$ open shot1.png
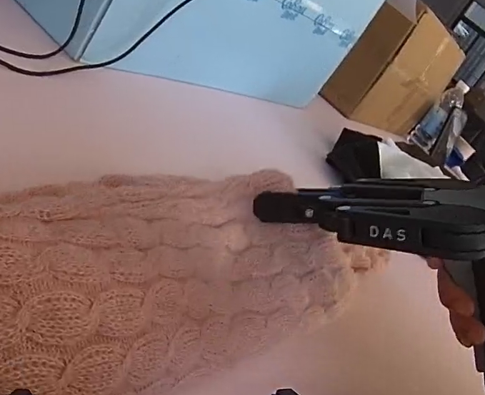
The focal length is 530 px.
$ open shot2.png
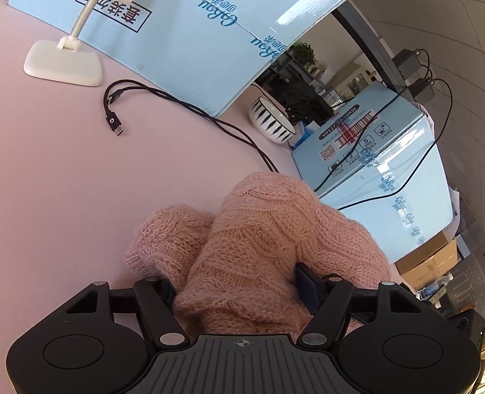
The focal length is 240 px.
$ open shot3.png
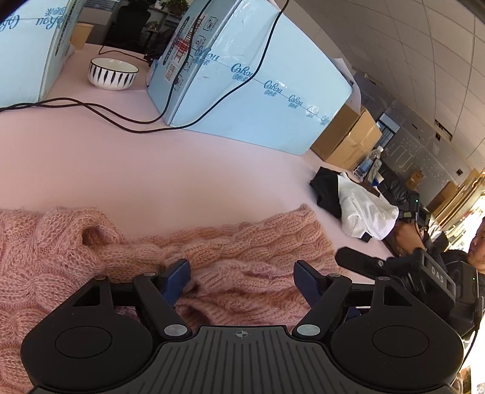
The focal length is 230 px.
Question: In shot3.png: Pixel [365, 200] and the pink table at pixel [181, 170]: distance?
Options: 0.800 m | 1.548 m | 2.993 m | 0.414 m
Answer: 0.414 m

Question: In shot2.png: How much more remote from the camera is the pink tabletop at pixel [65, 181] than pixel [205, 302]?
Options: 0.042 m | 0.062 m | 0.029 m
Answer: 0.042 m

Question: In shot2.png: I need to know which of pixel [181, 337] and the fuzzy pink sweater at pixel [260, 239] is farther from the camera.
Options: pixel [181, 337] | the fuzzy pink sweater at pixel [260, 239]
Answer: the fuzzy pink sweater at pixel [260, 239]

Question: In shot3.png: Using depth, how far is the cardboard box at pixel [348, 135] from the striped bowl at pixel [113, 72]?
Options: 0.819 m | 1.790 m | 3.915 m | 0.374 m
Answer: 0.819 m

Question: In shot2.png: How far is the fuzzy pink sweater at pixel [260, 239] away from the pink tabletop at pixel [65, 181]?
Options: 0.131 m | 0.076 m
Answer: 0.131 m

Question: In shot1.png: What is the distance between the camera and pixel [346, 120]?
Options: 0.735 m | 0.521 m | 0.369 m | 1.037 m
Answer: 1.037 m

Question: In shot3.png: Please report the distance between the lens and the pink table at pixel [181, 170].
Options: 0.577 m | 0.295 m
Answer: 0.295 m

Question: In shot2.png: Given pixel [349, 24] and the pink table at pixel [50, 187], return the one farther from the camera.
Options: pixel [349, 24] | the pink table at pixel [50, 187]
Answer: pixel [349, 24]

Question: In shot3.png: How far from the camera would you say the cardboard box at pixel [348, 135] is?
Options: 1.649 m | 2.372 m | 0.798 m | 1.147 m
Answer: 0.798 m

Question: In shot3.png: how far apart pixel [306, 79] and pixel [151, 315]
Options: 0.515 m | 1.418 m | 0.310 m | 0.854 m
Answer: 0.515 m

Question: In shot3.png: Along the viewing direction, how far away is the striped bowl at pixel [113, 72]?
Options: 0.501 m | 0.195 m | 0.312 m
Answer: 0.312 m

